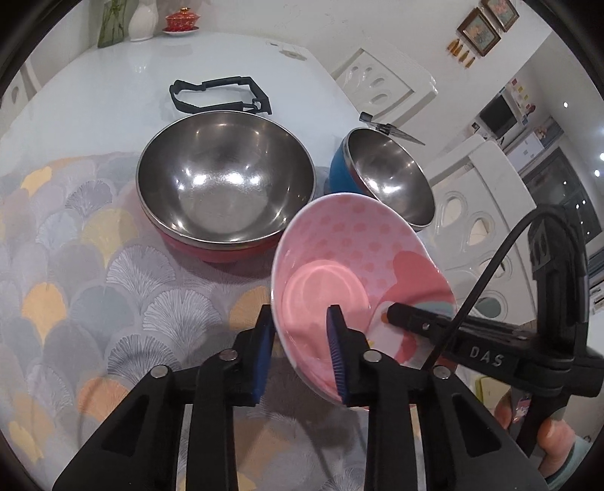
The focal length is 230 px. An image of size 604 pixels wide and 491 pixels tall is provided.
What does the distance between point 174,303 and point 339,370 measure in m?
0.12

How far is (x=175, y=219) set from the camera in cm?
16.0

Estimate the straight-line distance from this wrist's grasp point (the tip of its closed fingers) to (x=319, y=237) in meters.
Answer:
0.06

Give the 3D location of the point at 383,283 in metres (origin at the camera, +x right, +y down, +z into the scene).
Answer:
(0.072, 0.026, 0.188)

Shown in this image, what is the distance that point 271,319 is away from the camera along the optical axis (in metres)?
0.11

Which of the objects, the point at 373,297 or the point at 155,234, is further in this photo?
the point at 373,297

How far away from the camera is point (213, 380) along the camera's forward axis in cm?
6.4

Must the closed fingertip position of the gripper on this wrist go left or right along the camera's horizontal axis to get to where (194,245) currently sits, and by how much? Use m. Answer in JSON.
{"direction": "left", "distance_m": 0.054}

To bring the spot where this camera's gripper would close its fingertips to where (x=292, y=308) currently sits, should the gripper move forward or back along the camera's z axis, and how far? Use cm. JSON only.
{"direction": "forward", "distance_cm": 3.8}

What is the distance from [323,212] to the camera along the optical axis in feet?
0.48

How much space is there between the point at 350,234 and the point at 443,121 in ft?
4.30

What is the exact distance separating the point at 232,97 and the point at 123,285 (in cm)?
30.8

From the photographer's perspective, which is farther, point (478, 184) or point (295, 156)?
point (478, 184)

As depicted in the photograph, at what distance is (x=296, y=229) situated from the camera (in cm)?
12.8

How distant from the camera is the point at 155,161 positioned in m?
0.13

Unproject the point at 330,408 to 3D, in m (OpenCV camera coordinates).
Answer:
(0.024, 0.121, 0.149)

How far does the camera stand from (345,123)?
36.8cm

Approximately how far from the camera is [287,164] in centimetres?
16.6

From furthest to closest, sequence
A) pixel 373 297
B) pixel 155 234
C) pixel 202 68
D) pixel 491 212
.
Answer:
pixel 202 68 > pixel 491 212 > pixel 373 297 > pixel 155 234

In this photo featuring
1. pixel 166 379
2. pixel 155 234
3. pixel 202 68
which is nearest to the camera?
pixel 166 379

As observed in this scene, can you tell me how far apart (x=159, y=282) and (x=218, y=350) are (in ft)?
0.21

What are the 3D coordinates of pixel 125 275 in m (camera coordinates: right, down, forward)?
(-0.128, 0.016, 0.136)

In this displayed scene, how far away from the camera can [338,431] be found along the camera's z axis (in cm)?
14.2

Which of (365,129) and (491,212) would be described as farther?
(491,212)

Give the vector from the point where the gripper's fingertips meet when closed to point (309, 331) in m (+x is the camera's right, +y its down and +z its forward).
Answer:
(0.008, 0.024, 0.038)

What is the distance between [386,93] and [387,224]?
0.48m

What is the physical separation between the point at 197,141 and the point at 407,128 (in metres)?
0.47
